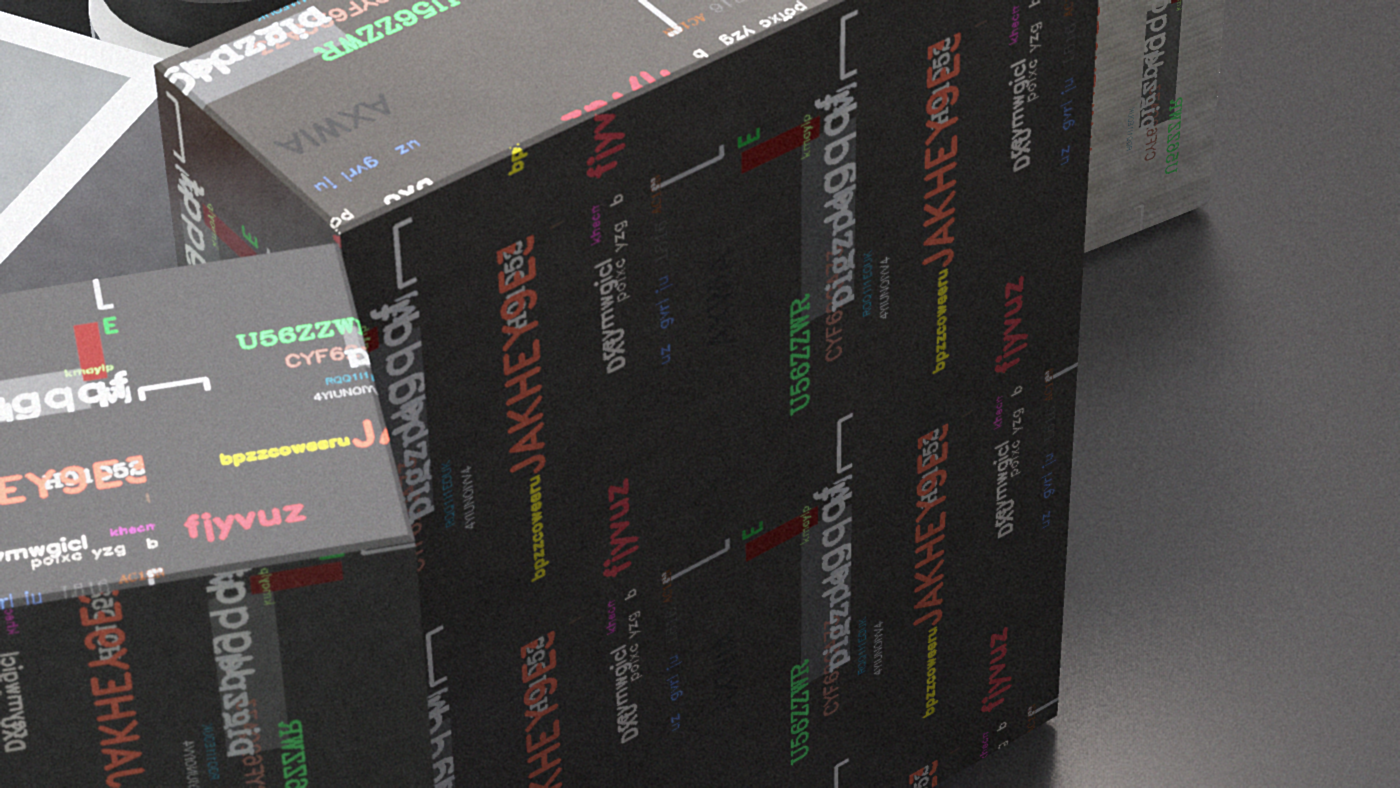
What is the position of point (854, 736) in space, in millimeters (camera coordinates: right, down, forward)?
(30, 66, 824)

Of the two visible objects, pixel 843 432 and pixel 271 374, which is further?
pixel 843 432

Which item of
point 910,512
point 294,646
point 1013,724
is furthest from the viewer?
point 1013,724

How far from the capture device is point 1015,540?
2.697 feet

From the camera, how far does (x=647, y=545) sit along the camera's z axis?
2.465 ft

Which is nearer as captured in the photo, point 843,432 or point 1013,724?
point 843,432

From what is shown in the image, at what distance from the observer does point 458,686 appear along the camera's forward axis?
0.740 metres

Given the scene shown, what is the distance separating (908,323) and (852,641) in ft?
0.242

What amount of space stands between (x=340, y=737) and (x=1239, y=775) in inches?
11.13

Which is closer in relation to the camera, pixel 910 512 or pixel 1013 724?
pixel 910 512

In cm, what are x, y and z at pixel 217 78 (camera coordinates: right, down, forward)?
(-7.8, -5.1, 69.0)

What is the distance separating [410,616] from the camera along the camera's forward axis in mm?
612

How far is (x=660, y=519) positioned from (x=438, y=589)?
0.157 feet

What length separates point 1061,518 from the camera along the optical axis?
32.59 inches

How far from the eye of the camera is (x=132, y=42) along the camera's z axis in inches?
33.50

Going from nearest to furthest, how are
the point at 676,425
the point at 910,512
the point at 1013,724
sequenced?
1. the point at 676,425
2. the point at 910,512
3. the point at 1013,724

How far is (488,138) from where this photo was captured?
677 mm

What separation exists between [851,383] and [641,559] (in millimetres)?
50

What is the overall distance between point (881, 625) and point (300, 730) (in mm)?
209

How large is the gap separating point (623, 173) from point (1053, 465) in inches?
6.07

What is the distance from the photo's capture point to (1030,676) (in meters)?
0.851

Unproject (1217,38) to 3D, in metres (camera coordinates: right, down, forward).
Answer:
(0.116, -0.080, 0.958)

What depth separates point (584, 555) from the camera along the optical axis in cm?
74.2
